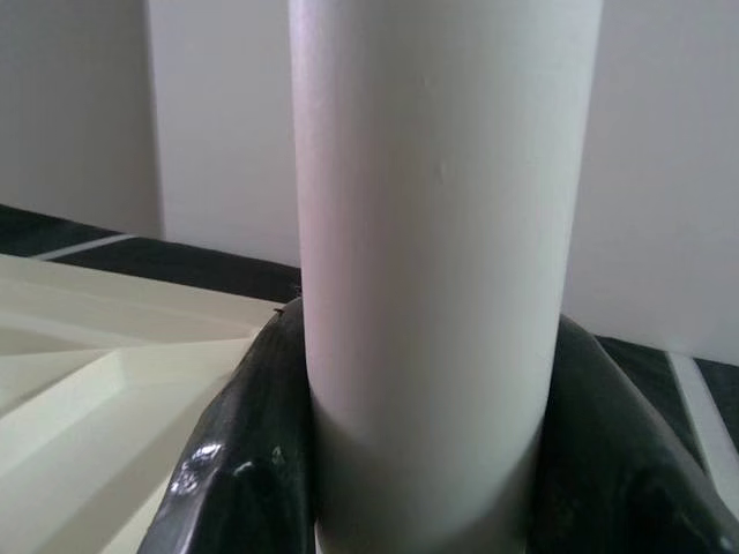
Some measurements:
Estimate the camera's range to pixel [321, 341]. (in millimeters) 61 millimeters
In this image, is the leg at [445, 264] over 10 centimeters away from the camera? nope
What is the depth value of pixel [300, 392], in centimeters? 6.4 centimeters
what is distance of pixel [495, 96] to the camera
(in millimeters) 51 millimeters
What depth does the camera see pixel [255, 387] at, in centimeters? 6.3 centimeters
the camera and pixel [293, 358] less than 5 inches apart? yep
